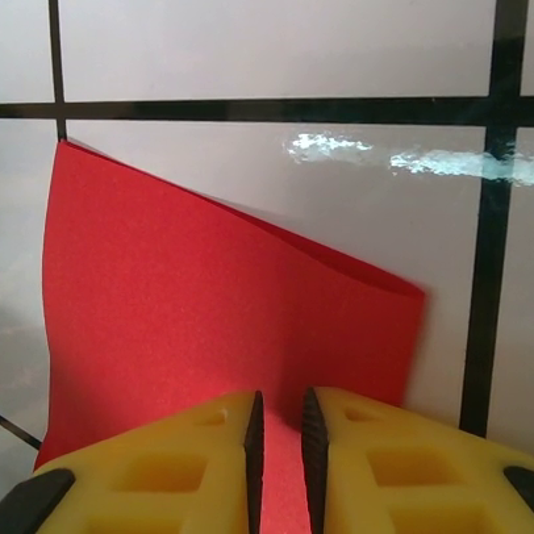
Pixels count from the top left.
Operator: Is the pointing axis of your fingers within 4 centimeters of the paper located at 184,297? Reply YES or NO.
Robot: YES.
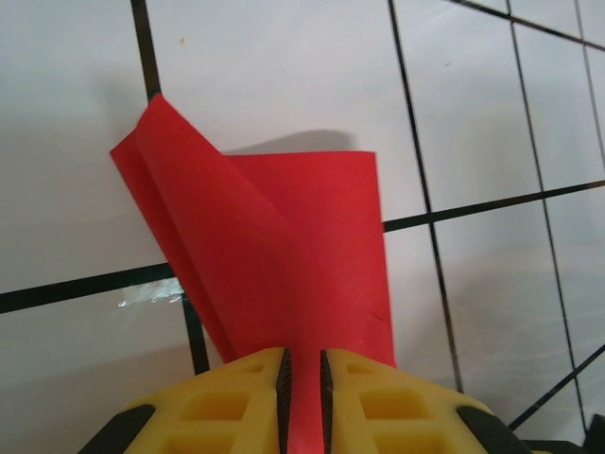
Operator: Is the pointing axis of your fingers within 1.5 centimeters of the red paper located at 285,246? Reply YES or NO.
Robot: NO.
